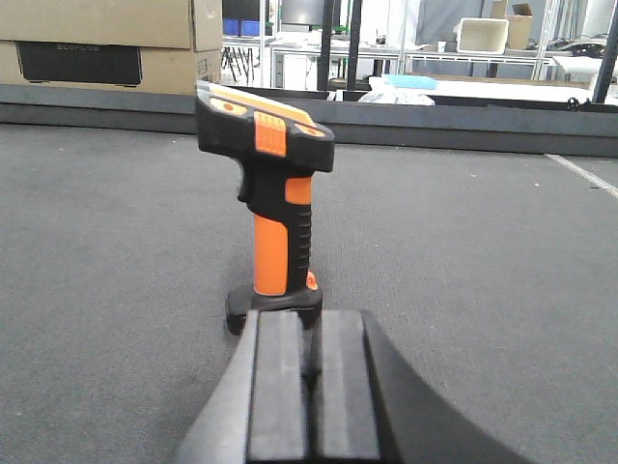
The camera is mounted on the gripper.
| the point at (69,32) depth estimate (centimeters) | 94.8 |
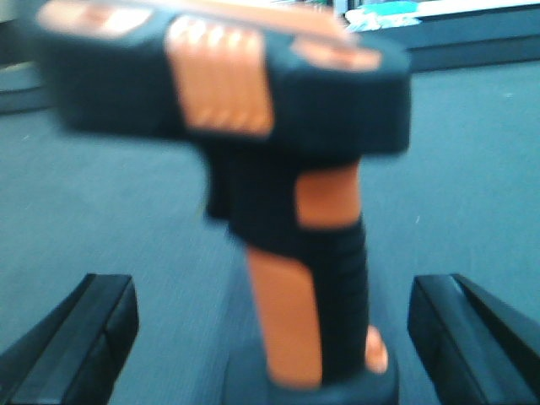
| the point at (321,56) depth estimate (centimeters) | 10.0 |
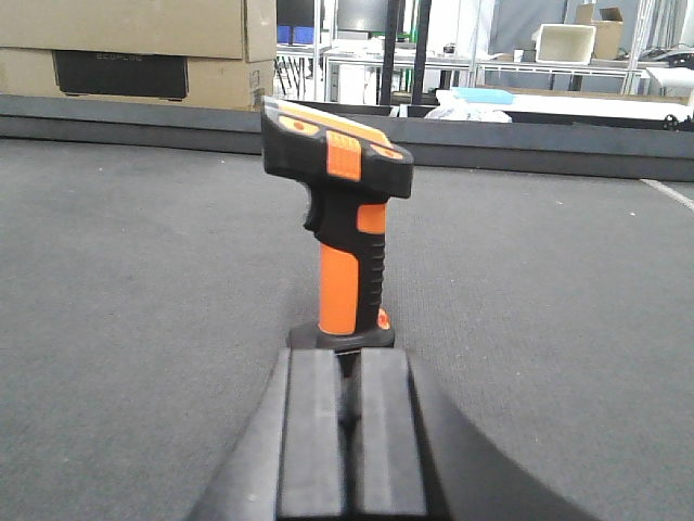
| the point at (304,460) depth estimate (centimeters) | 8.2 |
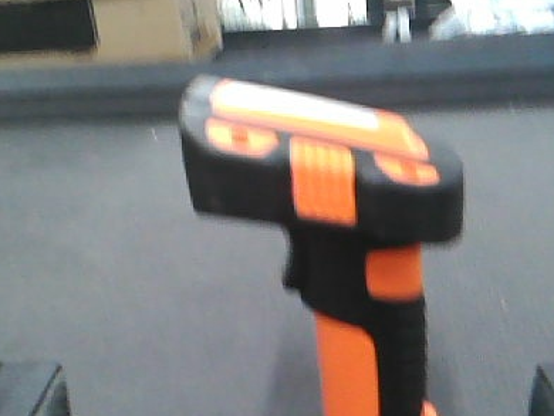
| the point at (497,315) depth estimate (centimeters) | 43.6 |
